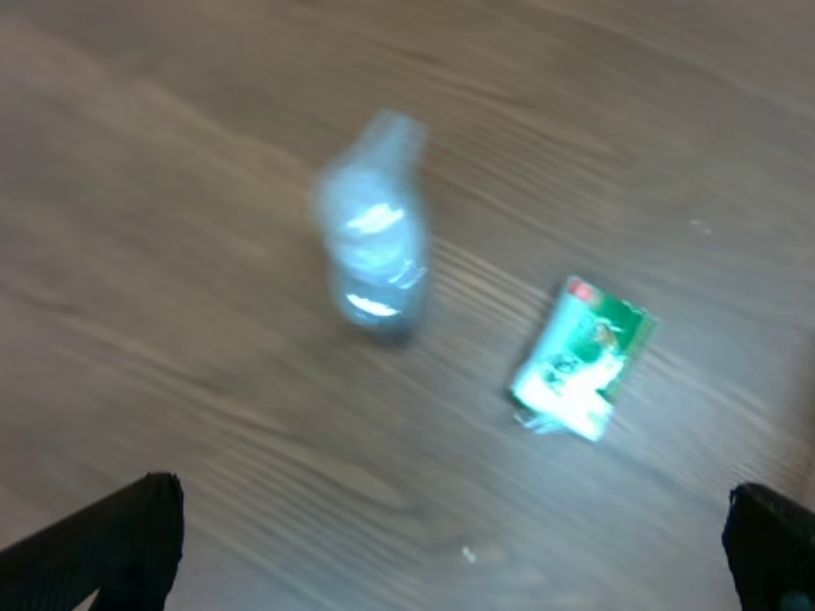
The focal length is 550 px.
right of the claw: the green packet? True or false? True
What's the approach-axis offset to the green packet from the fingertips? 22.2 cm
